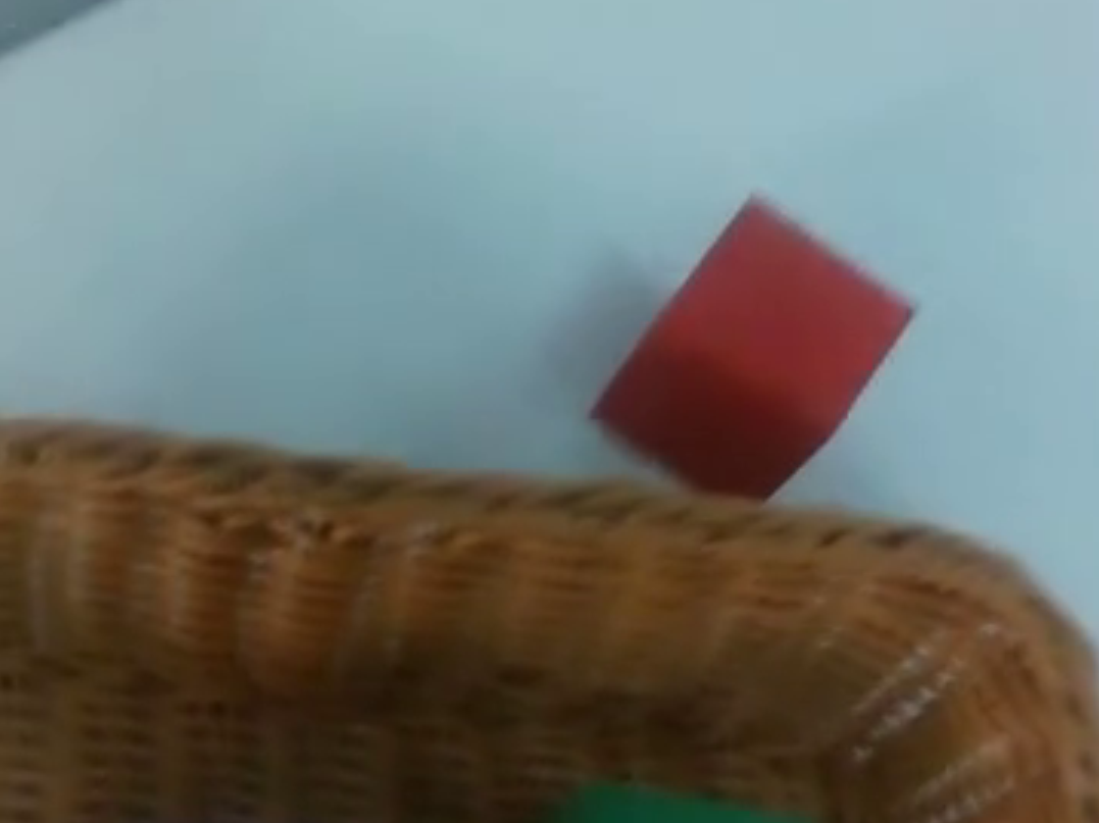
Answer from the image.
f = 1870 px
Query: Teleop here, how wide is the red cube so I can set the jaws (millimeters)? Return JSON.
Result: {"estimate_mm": 47}
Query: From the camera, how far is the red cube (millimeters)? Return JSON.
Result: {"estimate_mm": 439}
